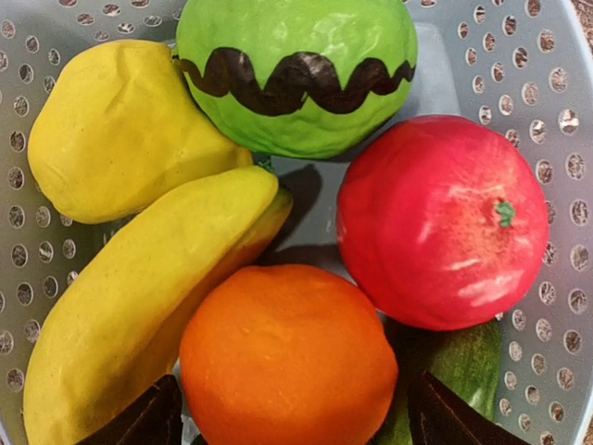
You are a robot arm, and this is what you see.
1. If the wrist turned the camera away from the basket located at 507,65, would it be turning right or left?
left
2. Would a gripper starting at the left edge of the image have more or less risk of hitting the basket located at 507,65 than one at the right edge?
less
